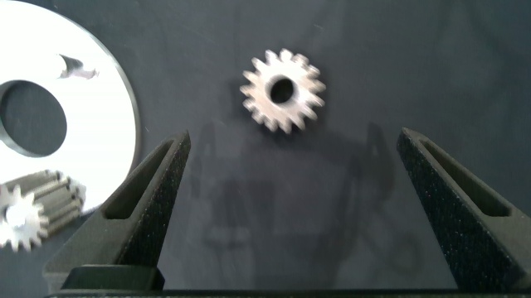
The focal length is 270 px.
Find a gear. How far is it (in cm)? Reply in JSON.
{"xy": [288, 66], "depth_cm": 13.9}
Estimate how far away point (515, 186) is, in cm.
17.4
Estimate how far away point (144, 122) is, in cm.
17.5
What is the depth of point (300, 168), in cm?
17.8
